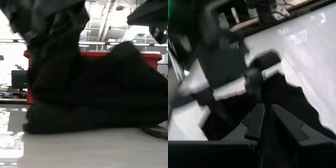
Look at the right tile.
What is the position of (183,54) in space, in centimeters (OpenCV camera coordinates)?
(-27.7, -12.0, 61.0)

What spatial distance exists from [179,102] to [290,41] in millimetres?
406

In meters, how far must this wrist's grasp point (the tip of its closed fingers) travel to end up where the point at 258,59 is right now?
0.16

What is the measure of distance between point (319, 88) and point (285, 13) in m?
0.40

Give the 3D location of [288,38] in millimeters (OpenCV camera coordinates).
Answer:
(125, -154, 517)

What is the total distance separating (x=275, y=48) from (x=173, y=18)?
1.217ft

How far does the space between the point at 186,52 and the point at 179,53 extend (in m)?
0.03

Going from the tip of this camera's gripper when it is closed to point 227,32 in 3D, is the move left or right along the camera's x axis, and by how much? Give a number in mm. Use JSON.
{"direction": "left", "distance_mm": 50}

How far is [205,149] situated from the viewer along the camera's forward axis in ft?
0.11

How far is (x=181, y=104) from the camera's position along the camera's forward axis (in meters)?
0.22

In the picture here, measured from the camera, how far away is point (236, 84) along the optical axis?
43.3 centimetres

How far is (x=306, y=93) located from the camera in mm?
336

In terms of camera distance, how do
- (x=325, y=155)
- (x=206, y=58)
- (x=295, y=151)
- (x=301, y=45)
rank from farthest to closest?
(x=301, y=45) > (x=206, y=58) > (x=295, y=151) > (x=325, y=155)

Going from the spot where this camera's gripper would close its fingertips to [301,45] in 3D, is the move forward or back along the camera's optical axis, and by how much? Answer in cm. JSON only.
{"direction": "forward", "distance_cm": 35.8}

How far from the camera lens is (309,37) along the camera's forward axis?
48.3 cm

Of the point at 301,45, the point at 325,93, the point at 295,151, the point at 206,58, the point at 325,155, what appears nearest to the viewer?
the point at 325,155

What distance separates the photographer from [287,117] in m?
0.08

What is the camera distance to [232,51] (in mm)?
207

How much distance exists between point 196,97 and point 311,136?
0.19 metres

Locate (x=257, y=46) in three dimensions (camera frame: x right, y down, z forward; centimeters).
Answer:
(1.9, -13.3, 54.3)

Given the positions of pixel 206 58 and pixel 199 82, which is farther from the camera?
pixel 199 82

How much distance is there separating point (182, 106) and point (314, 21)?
1.736 ft

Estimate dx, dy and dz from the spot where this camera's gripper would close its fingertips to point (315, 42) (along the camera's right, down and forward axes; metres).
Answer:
(0.182, -0.147, 0.351)

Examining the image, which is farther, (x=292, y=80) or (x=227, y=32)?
(x=292, y=80)

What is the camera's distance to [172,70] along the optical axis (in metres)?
0.62

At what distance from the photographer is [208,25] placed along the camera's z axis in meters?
0.22
